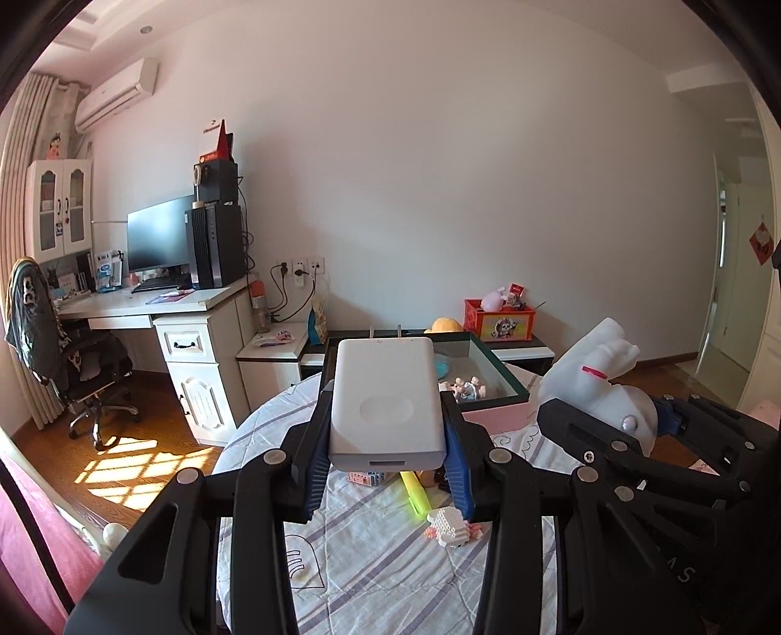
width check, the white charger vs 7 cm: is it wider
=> nope
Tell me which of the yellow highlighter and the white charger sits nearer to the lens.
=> the white charger
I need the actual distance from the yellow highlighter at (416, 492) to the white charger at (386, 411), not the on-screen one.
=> about 22.2 cm
